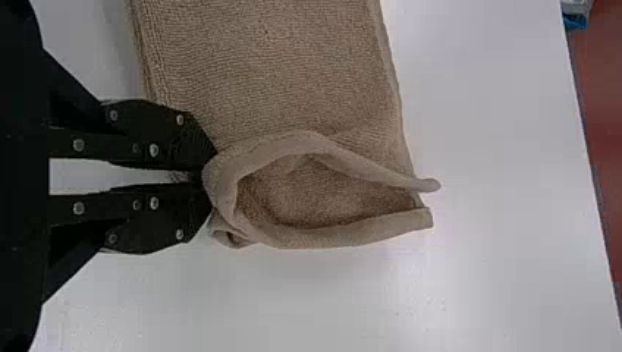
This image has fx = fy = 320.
The spot at pixel <597, 97> closer than 100 centimeters to the lens? Format: JSON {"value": false}
The spot at pixel <512, 66> closer than 14 centimeters to the lens? Format: JSON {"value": false}
The spot at pixel <603, 30> closer than 79 centimeters to the lens? Format: JSON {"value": false}
The spot at pixel <584, 238> closer than 70 centimeters to the lens? Format: JSON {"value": true}
The spot at pixel <594, 75> closer than 290 centimeters to the lens? Format: JSON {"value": true}
The spot at pixel <537, 56> closer than 57 centimeters to the lens? Format: JSON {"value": true}
What's the camera's distance to the spot at pixel <534, 77> (cm)? Round it. Format: JSON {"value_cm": 33}
